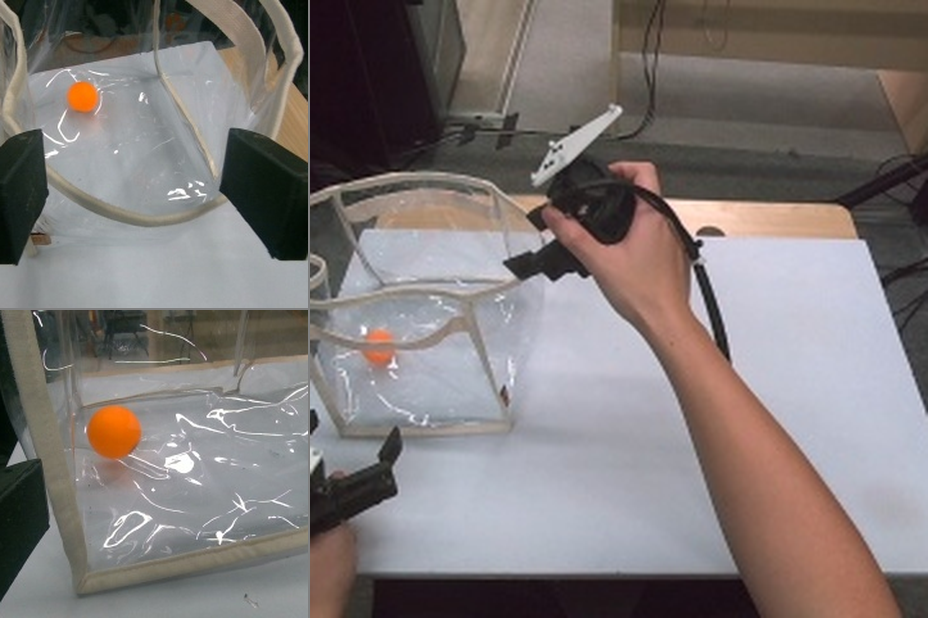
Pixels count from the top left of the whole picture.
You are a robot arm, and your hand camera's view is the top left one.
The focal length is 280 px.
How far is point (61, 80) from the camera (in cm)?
41.5
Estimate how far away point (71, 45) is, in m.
0.433
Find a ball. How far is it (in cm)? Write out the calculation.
Pixel: (82, 96)
Edges: (67, 97), (99, 97)
Span in the image = 99 - 67 = 32 px
Actual span ≈ 4.3 cm
Depth = focal length * actual span / span in the image = 280 * 4.3 / 32 = 37.6 cm
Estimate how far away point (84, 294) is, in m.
0.283
